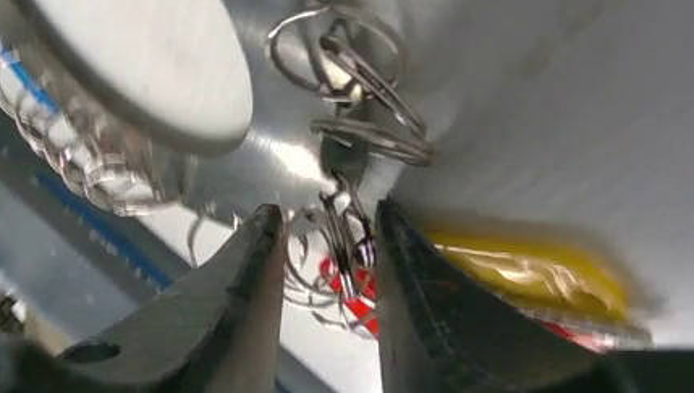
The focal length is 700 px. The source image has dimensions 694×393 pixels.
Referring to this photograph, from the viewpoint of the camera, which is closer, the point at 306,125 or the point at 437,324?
the point at 437,324

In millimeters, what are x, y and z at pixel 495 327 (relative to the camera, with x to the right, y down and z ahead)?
(17, 15, 84)

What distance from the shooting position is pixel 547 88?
99 millimetres

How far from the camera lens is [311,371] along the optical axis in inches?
10.80

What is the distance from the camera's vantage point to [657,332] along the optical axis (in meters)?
0.127

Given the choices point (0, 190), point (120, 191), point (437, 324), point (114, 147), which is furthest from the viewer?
point (0, 190)

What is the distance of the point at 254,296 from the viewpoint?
99 mm

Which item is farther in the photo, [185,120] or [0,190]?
[0,190]

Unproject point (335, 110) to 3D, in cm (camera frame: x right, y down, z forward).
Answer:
(-0.2, -1.6, 13.0)

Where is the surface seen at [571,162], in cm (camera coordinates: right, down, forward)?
(3.4, -0.5, 10.7)

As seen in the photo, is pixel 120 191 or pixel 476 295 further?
pixel 120 191

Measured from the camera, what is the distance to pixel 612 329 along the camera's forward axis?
0.132 m

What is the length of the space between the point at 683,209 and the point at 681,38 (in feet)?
0.097

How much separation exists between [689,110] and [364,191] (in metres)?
0.072

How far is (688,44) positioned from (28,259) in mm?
507

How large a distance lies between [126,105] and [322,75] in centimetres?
8.5

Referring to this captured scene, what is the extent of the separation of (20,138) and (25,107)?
0.054 meters

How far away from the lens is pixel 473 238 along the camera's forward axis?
138 millimetres

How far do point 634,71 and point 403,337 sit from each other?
46mm

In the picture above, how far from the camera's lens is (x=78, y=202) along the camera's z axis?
0.996ft

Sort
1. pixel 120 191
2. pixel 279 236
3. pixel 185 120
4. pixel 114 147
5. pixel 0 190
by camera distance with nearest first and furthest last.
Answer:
pixel 279 236 < pixel 185 120 < pixel 114 147 < pixel 120 191 < pixel 0 190

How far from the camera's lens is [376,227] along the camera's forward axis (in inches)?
5.58

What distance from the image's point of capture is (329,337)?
0.754 feet
